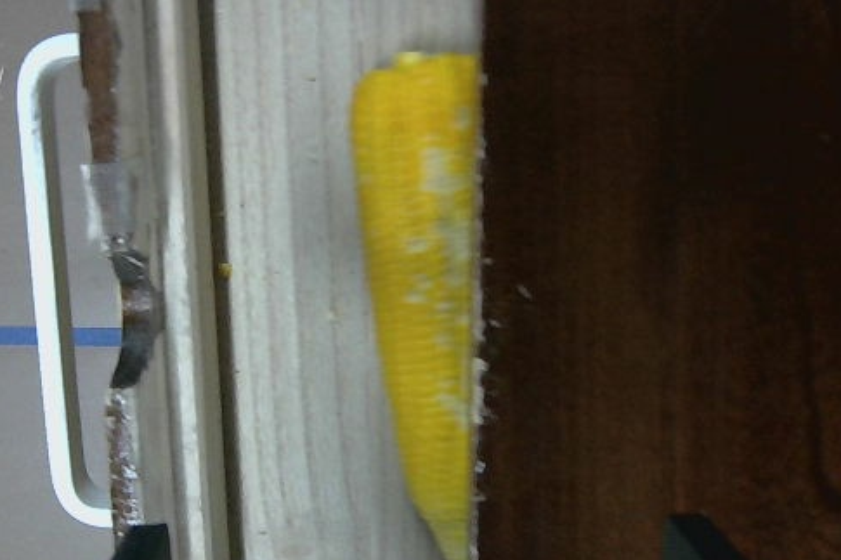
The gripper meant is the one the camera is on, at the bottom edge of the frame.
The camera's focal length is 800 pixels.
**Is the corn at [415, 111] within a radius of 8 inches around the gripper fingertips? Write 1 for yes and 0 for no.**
1

